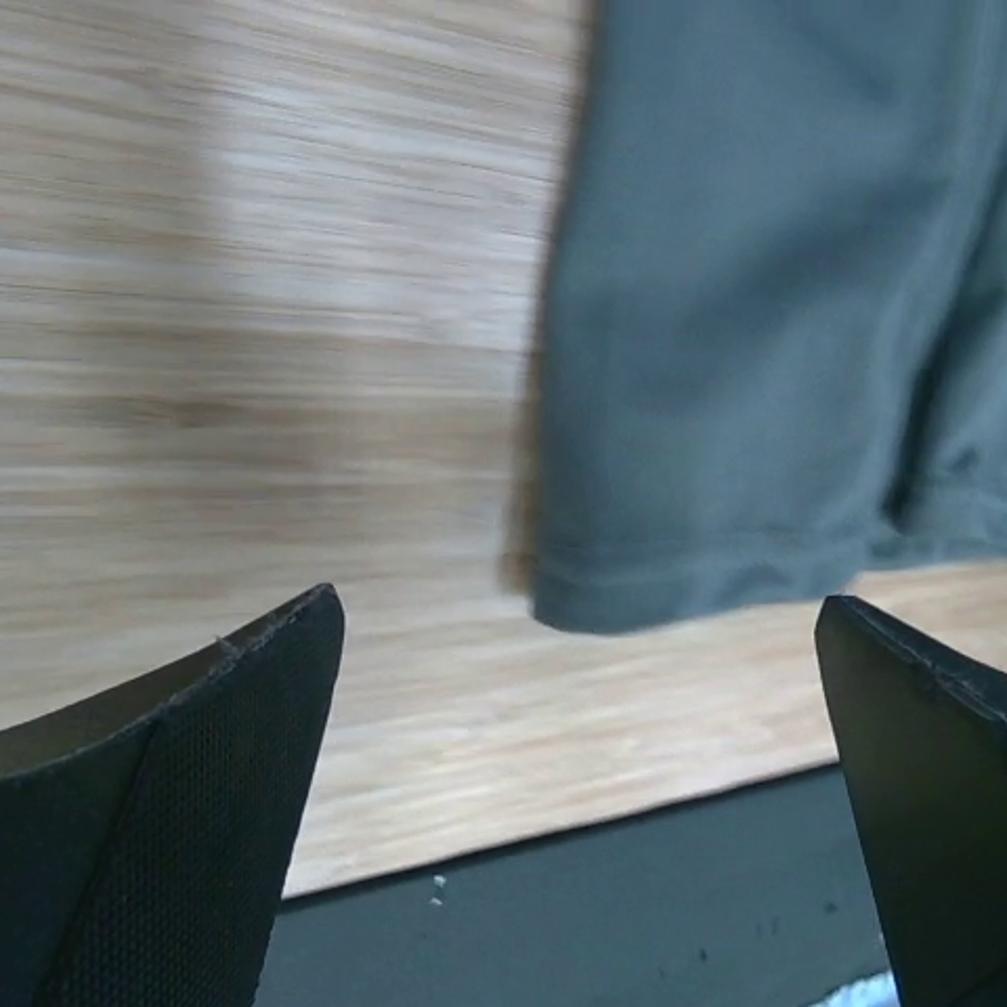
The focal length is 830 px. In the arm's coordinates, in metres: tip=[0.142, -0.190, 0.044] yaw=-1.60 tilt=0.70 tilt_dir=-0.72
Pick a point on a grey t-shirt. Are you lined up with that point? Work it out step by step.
Grey t-shirt: pixel (854, 317)
Spot straight below the gripper: (501, 535)
Offset right in the image ~ 0.089 m
Offset up in the image ~ 0.043 m
Image right, in the arm's axes = (cos(yaw), sin(yaw)) = (cos(-1.60), sin(-1.60)) = (-0.029, -1.000)
Image up, in the arm's axes = (-sin(yaw), cos(yaw)) = (1.000, -0.029)
Move = offset right * image right + offset up * image up = 0.089 * (-0.029, -1.000) + 0.043 * (1.000, -0.029) = (0.040, -0.090) m
Target = tip + move = (0.142, -0.190) + (0.040, -0.090) = (0.182, -0.280) m
Distance to move = sqrt(0.040**2 + (-0.090)**2) = 0.098 m
Lined up (within 0.02 m)? 0.098 >= 0.02, so no
